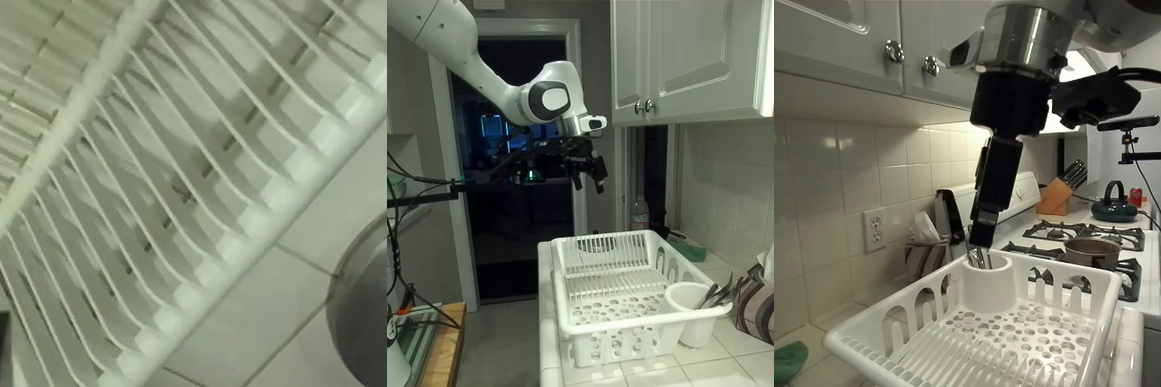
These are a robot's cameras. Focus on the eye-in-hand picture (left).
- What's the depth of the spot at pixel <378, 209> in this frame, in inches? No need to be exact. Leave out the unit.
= 19
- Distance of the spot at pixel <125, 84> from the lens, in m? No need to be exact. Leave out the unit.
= 0.41
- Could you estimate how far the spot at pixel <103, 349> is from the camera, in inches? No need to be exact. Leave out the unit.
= 15
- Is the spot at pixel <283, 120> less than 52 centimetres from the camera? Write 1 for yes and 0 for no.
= 1
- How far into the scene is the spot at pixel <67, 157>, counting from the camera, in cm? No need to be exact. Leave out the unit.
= 43
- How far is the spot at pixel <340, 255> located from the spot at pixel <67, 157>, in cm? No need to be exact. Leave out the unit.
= 17
